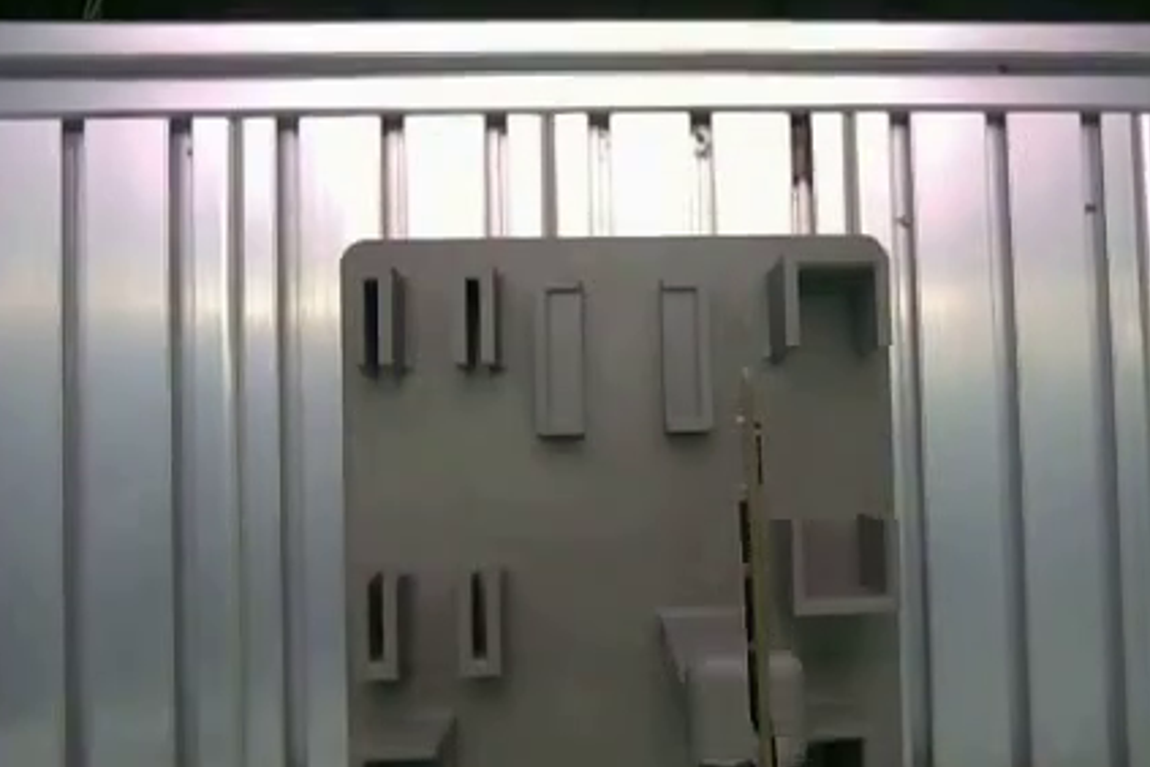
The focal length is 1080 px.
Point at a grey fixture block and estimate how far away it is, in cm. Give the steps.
Location: (545, 490)
Opposite edges: (345, 538), (892, 528)
Size in pixels = sqrt((892 - 345)**2 + (538 - 528)**2) = 547 px
Actual size ~ 20.1 cm
Distance from the camera = focal length * actual size / size in pixels = 1080 * 20.1 / 547 = 39.7 cm
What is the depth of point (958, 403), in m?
0.426
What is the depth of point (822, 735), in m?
0.370
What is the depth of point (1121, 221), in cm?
43.5
